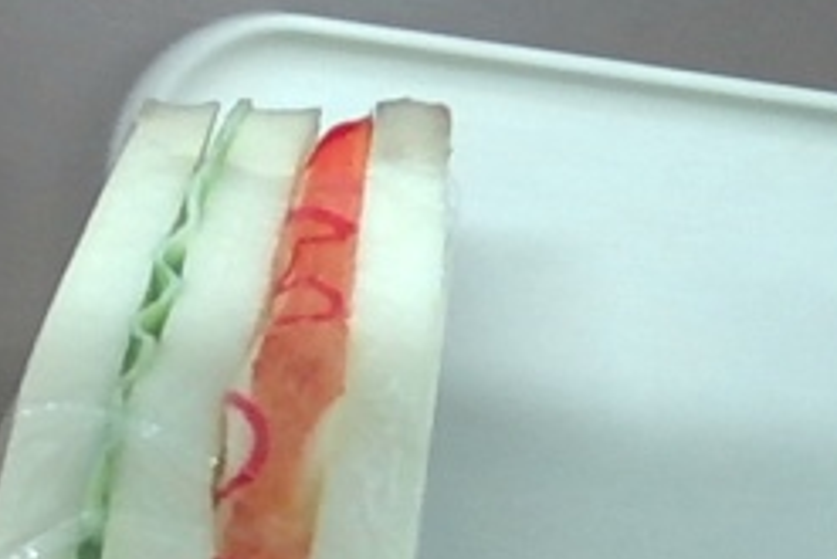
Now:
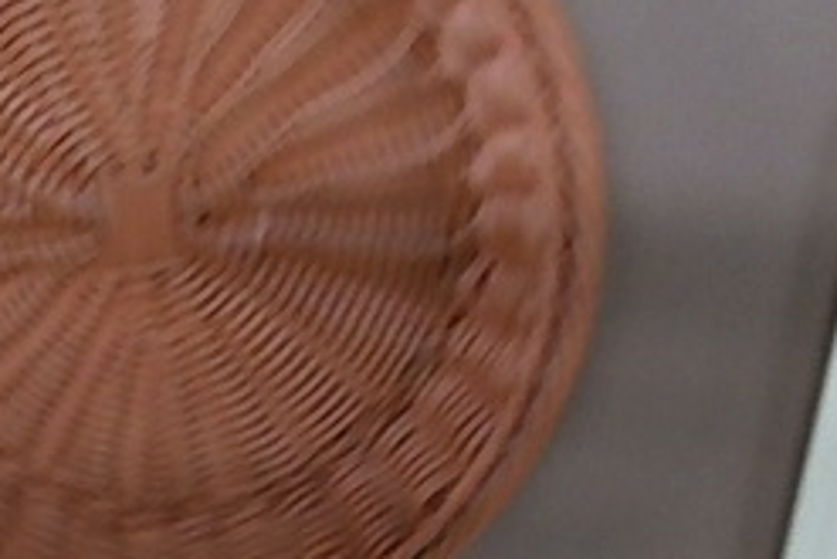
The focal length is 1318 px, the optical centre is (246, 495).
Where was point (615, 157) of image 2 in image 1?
out of view
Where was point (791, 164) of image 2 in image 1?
[9, 175]
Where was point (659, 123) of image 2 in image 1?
out of view
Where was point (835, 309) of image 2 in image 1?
hidden
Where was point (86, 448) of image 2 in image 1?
out of view
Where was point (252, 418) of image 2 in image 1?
out of view
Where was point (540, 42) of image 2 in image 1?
out of view
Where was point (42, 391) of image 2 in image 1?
out of view
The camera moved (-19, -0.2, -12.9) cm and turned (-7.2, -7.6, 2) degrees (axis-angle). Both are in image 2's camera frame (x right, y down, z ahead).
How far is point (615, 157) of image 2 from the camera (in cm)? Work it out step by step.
Same point in image 1: out of view, so can't triangulate
Depth ≈ 42.3 cm
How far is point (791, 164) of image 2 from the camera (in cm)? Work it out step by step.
Same point in image 1: (9, 175)
Lens distortion: small
Without the rotation = (9, 175) rotated by (7.2, 7.6, -2) degrees = (167, 5)
Parallax in x = 167 - 791 = -624 px
Pixels from centre = 167 - 246 = -79 px
Depth = (focal length * move right - pixels from centre * move ahead) / parallax = (1318 * (-19) - (-79) * (-12.9)) / (-624) = (-25042 - 1019.1) / (-624) = -26061.1 / (-624) = 41.8 cm
